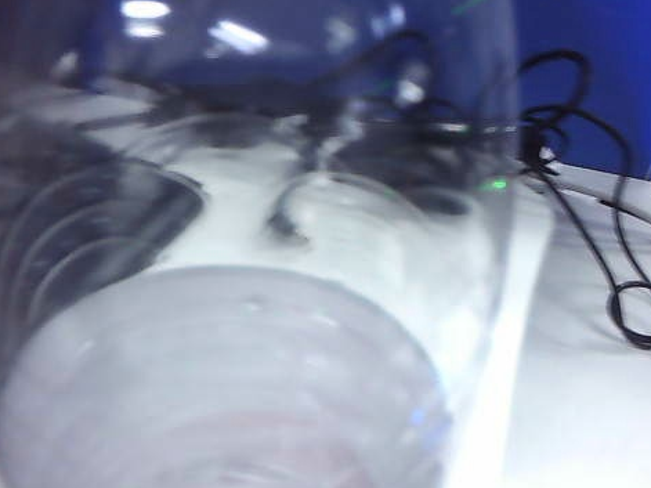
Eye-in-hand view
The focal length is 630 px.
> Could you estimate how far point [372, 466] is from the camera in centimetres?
Its depth is about 23.0 cm.
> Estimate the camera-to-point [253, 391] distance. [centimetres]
It's about 25.3 cm away.
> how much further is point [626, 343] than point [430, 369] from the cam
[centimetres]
Roughly 7.6 cm farther from the camera.
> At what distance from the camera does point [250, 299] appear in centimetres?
Its depth is about 30.0 cm.
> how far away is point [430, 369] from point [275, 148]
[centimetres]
~23.5 cm
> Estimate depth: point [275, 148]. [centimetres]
Close to 45.9 cm.
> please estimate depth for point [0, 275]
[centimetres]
I'd estimate 28.8 cm.
